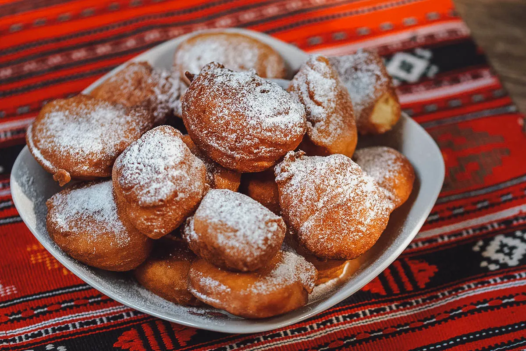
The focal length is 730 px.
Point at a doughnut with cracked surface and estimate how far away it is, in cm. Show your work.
Pixel: (255, 285)
Edges: (189, 289), (313, 284)
Apparent size = √((313 − 189)² + (289 − 284)²) = 124 px
Real size ≈ 6.6 cm
Depth = focal length × real size ÷ apparent size = 730 × 6.6 ÷ 124 = 38.9 cm
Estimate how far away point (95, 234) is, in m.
0.408
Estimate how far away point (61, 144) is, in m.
0.430
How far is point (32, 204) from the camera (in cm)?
44.0
